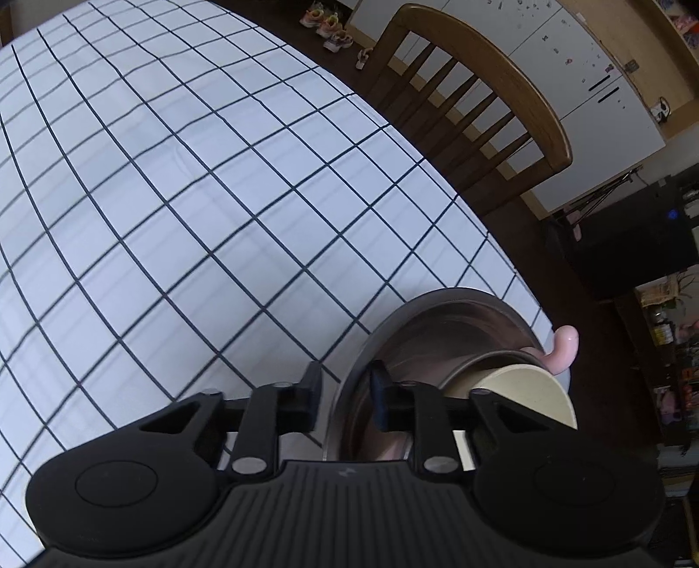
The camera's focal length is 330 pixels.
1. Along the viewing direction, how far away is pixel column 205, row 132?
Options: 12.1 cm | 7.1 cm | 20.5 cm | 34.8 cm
20.5 cm
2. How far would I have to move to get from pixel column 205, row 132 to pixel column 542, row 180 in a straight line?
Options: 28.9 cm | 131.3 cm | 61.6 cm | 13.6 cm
61.6 cm
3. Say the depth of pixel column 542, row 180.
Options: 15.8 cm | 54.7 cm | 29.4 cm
54.7 cm
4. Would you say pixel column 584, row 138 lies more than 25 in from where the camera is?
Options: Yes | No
Yes
